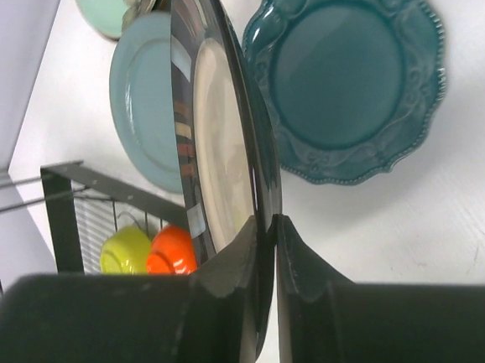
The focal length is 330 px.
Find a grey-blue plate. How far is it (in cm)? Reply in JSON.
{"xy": [140, 70], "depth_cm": 42.9}
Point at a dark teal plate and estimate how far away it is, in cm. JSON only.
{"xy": [344, 52], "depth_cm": 30.2}
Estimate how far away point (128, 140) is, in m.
0.470
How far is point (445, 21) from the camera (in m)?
0.257
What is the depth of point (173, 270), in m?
0.418
